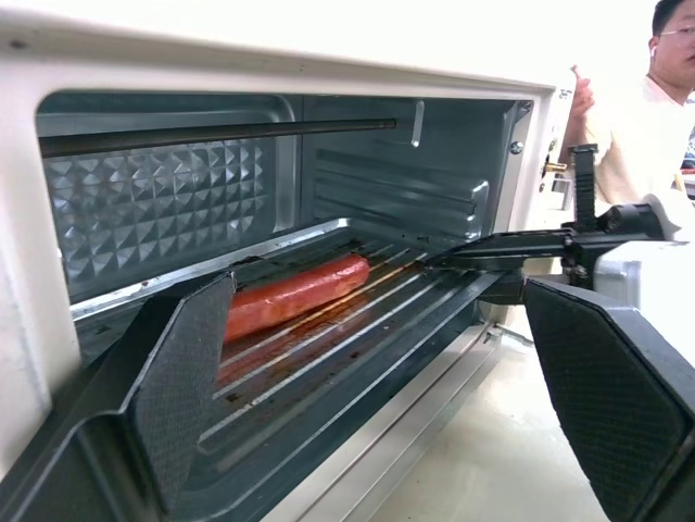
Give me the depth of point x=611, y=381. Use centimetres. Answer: Approx. 7.0 cm
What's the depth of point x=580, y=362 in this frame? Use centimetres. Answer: Approx. 7.9 cm
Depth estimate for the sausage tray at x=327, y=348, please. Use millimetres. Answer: Approx. 212 mm
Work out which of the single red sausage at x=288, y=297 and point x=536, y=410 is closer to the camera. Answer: The single red sausage at x=288, y=297
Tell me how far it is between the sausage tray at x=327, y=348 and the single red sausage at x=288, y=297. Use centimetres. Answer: Approx. 4.7 cm
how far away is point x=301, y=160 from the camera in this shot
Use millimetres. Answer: Approx. 393 mm
